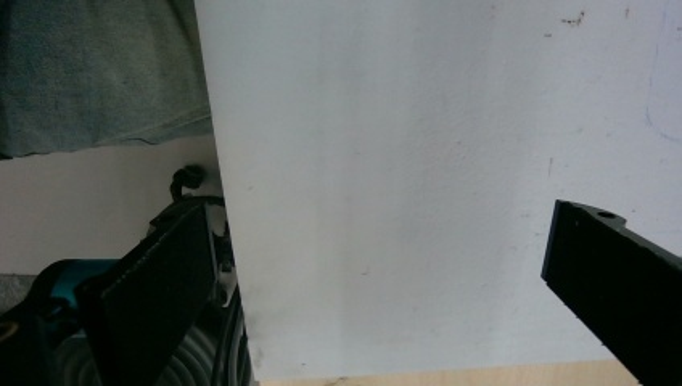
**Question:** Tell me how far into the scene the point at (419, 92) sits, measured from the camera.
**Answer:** 0.233m.

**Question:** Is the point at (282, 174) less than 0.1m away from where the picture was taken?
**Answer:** No.

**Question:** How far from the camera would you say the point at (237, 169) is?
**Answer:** 0.245m.

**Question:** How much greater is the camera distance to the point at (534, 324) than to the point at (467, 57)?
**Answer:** 0.061m.

